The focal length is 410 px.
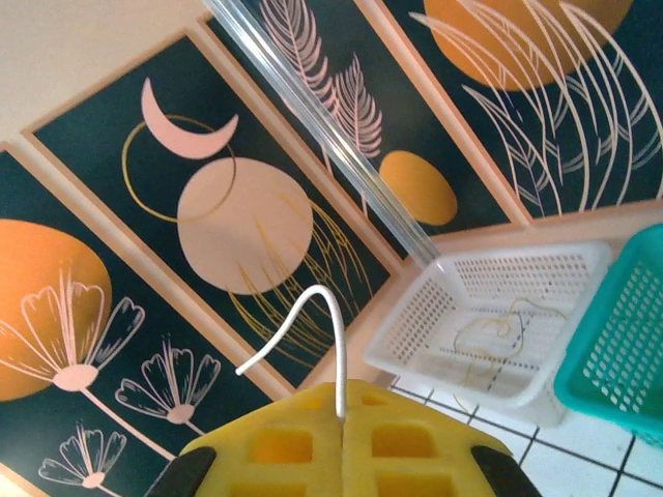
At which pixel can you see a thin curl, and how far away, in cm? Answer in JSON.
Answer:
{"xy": [497, 331], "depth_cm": 67.7}

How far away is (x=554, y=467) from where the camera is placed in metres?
0.456

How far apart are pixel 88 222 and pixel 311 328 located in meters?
0.425

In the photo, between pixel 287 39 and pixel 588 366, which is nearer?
pixel 588 366

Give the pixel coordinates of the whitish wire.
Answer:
(340, 352)

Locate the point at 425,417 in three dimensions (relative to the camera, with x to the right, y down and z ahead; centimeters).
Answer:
(1.7, 2.9, 7.2)

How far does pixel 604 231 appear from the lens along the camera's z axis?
56.8 cm

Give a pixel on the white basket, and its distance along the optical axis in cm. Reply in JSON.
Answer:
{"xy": [518, 254], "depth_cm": 63.5}

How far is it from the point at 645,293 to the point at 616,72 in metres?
0.248

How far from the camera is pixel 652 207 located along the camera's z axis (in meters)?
0.510

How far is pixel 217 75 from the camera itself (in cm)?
74.7

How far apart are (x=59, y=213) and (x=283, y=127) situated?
0.411 meters

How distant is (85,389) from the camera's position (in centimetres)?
62.2

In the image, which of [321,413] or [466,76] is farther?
[466,76]

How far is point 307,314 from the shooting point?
0.794 meters

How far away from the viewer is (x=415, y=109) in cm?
65.4

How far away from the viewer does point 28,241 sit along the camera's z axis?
0.602m

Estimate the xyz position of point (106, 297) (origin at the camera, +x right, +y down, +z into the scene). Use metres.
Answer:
(-0.356, 0.071, 0.644)

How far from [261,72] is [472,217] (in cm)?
48.6

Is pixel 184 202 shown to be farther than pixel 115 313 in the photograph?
Yes
